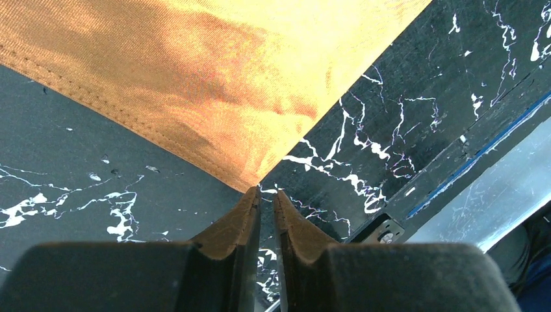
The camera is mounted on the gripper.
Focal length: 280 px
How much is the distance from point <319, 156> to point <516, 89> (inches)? approx. 9.0 inches
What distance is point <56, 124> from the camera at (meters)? approx. 0.125 meters
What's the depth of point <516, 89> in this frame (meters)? approx. 0.277 meters
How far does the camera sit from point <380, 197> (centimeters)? approx. 29.1 centimeters
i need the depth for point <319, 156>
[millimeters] approx. 212 millimeters
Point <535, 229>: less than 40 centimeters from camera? nope
